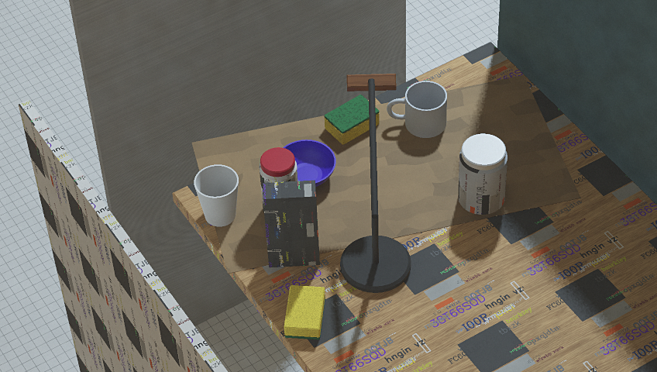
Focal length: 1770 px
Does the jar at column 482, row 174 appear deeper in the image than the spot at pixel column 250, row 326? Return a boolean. false
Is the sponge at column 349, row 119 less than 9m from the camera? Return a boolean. true
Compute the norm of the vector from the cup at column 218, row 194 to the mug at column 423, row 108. 0.47m
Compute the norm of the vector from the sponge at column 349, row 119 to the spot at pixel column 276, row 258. 0.37m
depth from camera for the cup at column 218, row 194 3.39m
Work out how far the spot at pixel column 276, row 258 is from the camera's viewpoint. 3.28m
